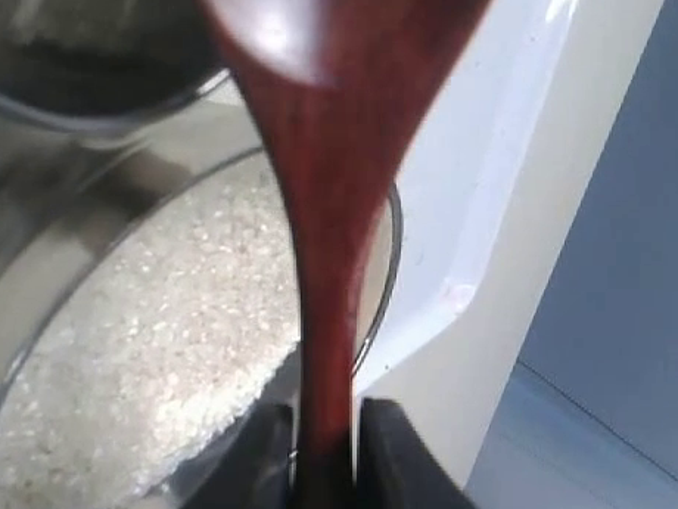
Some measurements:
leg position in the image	not in frame
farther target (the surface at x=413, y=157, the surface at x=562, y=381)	the surface at x=562, y=381
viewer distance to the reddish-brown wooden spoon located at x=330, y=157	0.093 m
